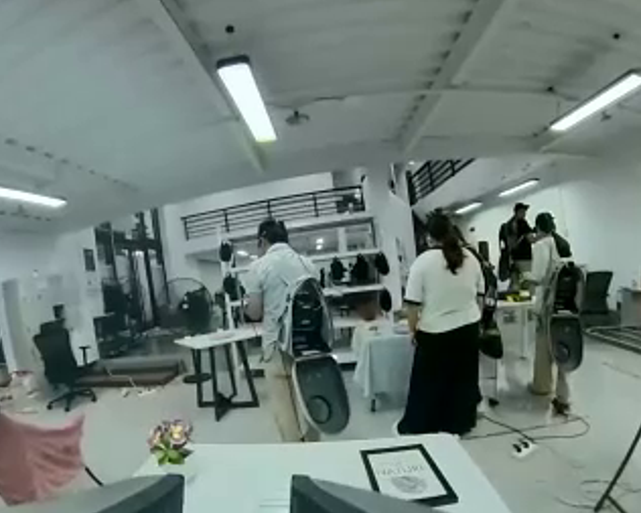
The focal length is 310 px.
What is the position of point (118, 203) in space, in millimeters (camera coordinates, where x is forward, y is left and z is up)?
(4306, 3158, 999)

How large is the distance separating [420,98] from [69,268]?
5962 mm

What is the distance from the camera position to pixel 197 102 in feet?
8.79

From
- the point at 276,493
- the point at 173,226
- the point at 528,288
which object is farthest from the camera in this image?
the point at 173,226

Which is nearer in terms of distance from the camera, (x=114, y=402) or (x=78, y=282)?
(x=114, y=402)

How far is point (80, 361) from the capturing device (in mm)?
3567

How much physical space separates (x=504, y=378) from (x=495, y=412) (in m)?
0.86

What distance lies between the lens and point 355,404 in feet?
8.86

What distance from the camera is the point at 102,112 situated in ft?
7.49

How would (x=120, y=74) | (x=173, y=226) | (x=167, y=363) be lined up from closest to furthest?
(x=120, y=74) < (x=167, y=363) < (x=173, y=226)

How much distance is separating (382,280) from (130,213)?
392.6 centimetres

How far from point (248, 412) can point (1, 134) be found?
3582mm

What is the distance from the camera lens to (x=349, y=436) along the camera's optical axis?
2115 mm

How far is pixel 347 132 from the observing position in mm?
4093

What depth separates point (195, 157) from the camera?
12.588ft

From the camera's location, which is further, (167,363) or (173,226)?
(173,226)

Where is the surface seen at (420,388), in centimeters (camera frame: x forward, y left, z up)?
(203.1, -73.7, -88.5)

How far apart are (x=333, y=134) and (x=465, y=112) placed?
1.64 meters

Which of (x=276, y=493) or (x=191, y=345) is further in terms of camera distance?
(x=191, y=345)

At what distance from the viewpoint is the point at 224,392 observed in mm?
3044

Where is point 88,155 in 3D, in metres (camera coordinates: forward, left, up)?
(2.860, 2.511, 1.300)

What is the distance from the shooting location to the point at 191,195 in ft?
14.48

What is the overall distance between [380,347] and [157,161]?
3428 mm
